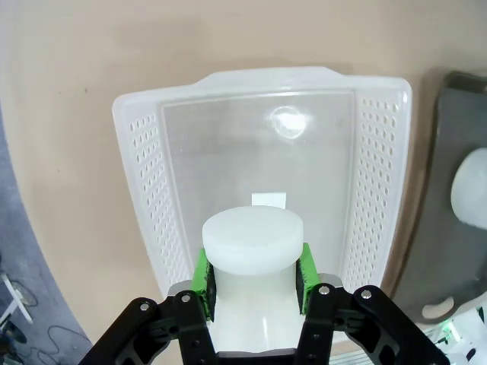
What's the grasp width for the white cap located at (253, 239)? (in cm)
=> 4.7 cm.
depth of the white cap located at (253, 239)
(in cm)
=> 12.4 cm.
